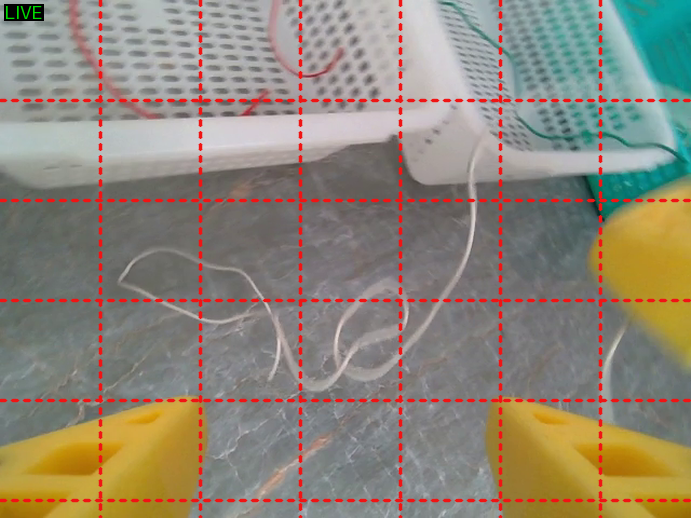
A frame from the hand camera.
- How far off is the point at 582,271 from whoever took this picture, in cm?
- 43 cm.
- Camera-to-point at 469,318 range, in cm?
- 34 cm.
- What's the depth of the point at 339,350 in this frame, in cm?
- 28 cm.
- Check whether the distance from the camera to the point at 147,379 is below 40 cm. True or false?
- True.
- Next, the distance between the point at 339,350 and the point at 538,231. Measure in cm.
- 25 cm.
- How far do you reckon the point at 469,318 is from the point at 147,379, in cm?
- 24 cm.
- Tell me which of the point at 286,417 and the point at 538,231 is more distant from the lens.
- The point at 538,231.
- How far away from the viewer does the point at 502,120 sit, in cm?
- 44 cm.
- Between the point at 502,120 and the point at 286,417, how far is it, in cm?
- 36 cm.
